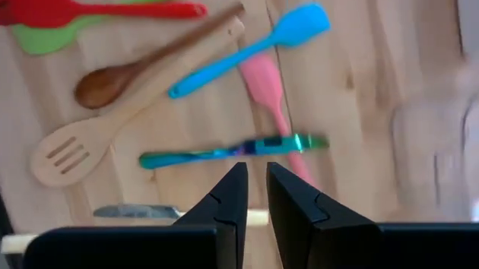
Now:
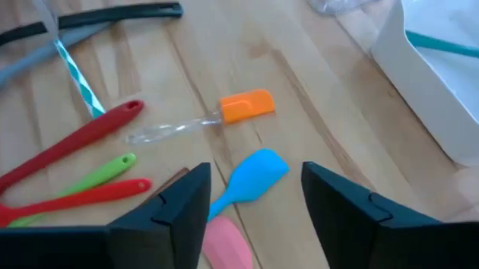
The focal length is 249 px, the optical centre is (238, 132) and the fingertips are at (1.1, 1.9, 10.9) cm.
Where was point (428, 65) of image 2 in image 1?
out of view
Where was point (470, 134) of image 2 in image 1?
out of view
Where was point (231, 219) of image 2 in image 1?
[271, 57]
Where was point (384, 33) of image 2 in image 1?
out of view
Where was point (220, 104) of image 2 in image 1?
out of view
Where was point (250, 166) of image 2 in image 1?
[297, 18]
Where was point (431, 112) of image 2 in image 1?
out of view
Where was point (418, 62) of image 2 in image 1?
out of view
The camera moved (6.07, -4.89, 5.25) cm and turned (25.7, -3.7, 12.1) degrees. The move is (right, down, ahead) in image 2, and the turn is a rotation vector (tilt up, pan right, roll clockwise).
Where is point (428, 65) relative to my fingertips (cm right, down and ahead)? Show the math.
Same point in image 1: out of view, so can't triangulate
Depth by eye ≈ 23.8 cm
Right of the camera ≈ 18.4 cm
Down from the camera ≈ -6.5 cm
Offset = (right, down, depth) − fingertips = (18.4, -6.5, 23.8) − (1.1, 1.9, 10.9) = (17.3, -8.4, 12.9) cm
Between the fingers? no
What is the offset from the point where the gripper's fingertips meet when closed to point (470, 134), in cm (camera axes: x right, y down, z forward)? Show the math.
Same point in image 1: out of view, so can't triangulate
Depth by eye ≈ 22.7 cm
Right of the camera ≈ 21.4 cm
Down from the camera ≈ 0.2 cm
Offset = (right, down, depth) − fingertips = (21.4, 0.2, 22.7) − (1.1, 1.9, 10.9) = (20.3, -1.7, 11.8) cm
Between the fingers? no
